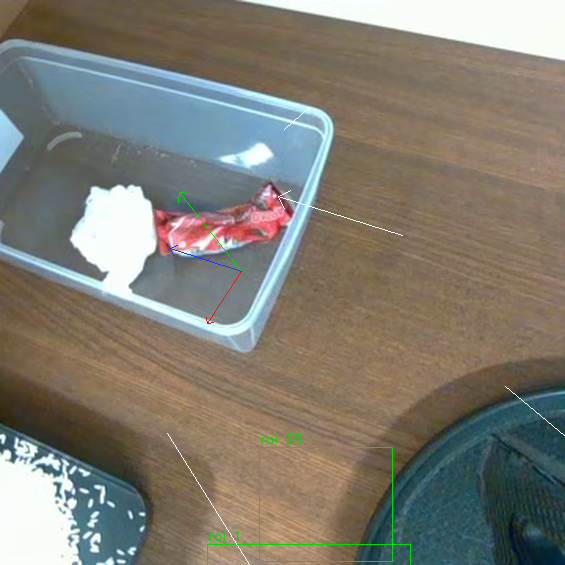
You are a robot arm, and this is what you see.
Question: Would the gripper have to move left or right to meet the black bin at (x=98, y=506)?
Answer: left

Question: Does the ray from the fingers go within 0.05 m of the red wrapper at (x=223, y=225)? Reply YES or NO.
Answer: NO

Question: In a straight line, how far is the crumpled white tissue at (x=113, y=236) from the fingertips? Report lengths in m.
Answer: around 0.372 m

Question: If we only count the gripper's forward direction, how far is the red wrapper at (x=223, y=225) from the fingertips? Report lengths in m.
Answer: around 0.337 m

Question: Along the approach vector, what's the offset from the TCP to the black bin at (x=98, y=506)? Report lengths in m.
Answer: around 0.198 m

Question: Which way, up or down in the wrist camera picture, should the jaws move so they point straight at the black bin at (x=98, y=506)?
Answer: down

